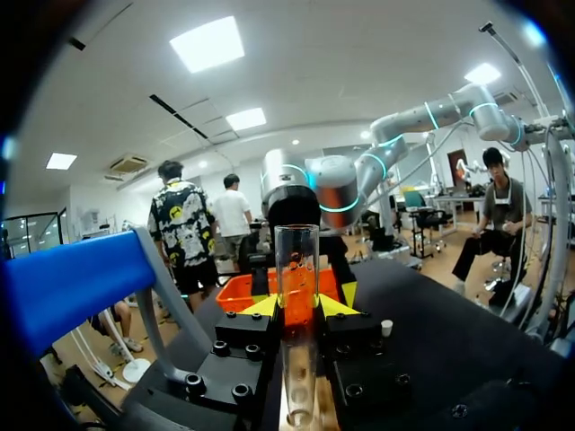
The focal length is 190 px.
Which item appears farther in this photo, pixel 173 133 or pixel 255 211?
pixel 255 211

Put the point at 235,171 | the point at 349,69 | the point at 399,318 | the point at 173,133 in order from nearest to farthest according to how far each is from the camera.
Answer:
the point at 399,318
the point at 349,69
the point at 173,133
the point at 235,171

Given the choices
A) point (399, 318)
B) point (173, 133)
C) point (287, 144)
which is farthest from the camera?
point (287, 144)

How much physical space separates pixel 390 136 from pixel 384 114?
3.716m

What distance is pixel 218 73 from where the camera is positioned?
1.450 metres

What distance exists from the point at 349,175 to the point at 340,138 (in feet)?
15.429

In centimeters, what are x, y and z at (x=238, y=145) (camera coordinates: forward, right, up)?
(360.9, -121.5, 166.7)

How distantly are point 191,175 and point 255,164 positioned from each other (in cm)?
190.7

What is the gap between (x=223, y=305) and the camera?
36.7 cm

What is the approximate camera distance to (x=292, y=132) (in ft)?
11.826

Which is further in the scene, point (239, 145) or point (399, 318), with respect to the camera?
point (239, 145)

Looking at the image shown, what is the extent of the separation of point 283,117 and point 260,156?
6.679 ft

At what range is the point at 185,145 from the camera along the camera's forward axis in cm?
297.9

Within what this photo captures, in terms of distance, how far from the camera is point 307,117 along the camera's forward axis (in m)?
3.173

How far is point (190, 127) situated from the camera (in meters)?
2.402

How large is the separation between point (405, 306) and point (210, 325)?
0.472 m

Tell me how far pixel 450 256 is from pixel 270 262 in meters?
2.806

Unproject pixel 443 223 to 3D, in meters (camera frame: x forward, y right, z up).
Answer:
(2.293, 2.240, 0.026)

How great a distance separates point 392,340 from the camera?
0.855ft

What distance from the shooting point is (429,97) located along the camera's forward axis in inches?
89.48

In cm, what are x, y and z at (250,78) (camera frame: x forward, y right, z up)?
(172.4, -55.3, 173.8)

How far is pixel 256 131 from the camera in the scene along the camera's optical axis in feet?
11.123

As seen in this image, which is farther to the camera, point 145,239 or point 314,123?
point 314,123
